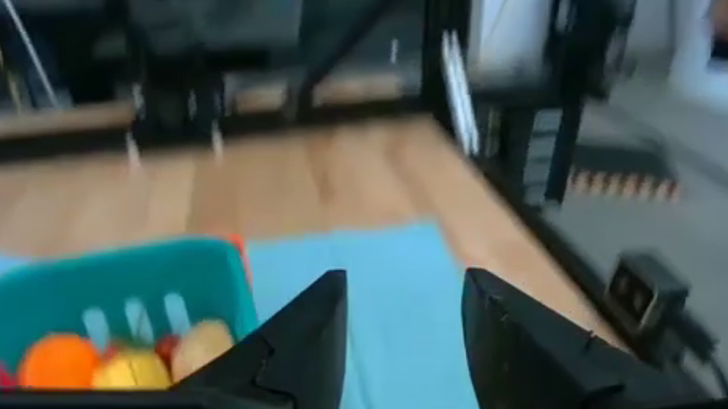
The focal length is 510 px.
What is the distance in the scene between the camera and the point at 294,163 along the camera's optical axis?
644 mm

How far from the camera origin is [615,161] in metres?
2.473

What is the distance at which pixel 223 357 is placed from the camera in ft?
0.216

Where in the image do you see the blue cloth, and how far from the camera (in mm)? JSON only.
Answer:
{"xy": [389, 273], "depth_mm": 453}

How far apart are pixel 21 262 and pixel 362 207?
332mm

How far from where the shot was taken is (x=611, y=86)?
2.634 feet

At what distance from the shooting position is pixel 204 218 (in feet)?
1.775

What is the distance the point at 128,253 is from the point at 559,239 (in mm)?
376

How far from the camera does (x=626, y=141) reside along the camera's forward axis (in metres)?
2.659

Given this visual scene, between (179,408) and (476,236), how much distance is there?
487 mm

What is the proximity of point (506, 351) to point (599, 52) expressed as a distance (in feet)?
2.614

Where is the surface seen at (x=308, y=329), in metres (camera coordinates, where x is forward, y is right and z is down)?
(0.075, -0.008, 0.018)

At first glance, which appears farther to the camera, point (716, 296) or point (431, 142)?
point (716, 296)

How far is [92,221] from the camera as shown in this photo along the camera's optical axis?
538 mm

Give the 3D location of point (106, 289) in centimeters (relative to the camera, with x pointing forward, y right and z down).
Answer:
(34.7, -17.7, 5.8)

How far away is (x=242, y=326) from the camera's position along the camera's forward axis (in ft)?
0.880

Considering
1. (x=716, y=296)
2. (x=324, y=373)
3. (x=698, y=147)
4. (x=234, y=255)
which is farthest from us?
(x=698, y=147)

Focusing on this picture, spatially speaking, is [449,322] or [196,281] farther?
[449,322]

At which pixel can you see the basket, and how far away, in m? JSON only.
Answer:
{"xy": [90, 305], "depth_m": 0.349}
